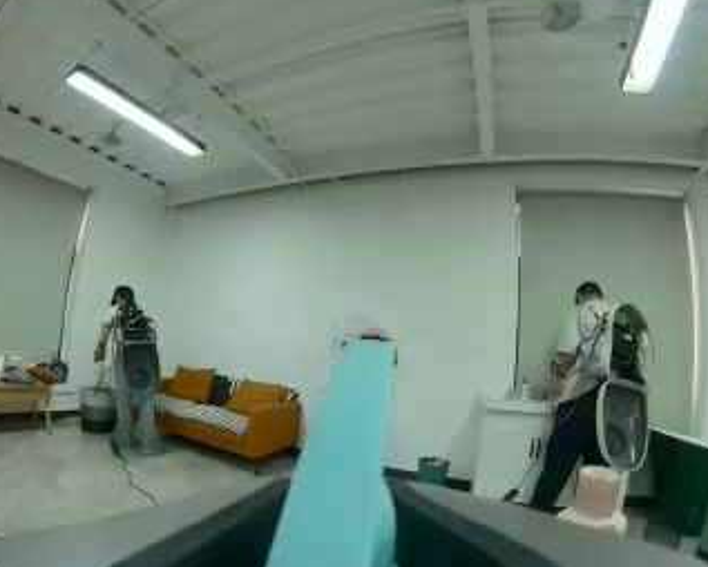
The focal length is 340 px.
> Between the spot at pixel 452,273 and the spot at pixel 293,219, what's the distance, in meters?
1.63 metres
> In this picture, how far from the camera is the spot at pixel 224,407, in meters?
2.96 metres
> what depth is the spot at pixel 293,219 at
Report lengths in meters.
3.33 metres
